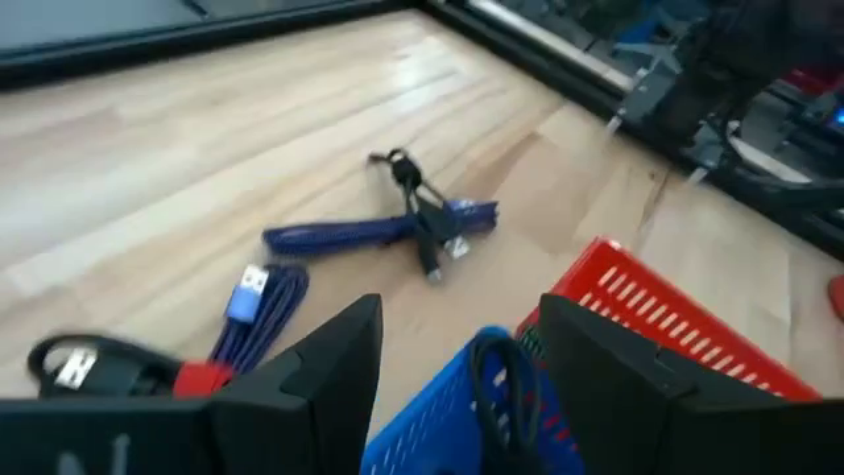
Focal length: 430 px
Operator: how far away is the blue USB plug from the gripper's fingertips in x, y and z? use centimeters and camera axes x right, y down, z forward, measuring from the fingertips.
Robot: (-9.9, 1.4, 9.8)
